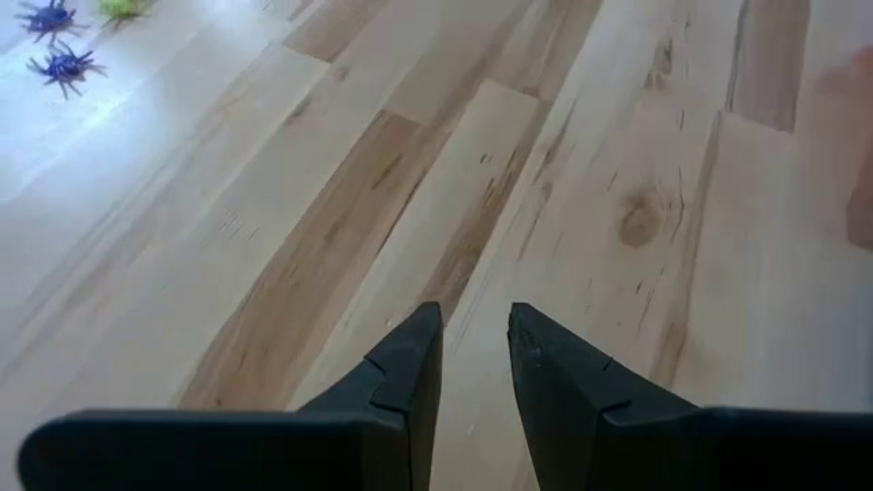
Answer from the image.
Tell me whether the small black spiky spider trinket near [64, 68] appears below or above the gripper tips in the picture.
above

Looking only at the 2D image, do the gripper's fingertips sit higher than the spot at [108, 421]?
yes

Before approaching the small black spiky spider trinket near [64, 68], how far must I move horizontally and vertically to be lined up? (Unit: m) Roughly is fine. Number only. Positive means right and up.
(-0.23, +0.07)

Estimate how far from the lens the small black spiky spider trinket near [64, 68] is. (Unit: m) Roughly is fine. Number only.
0.26

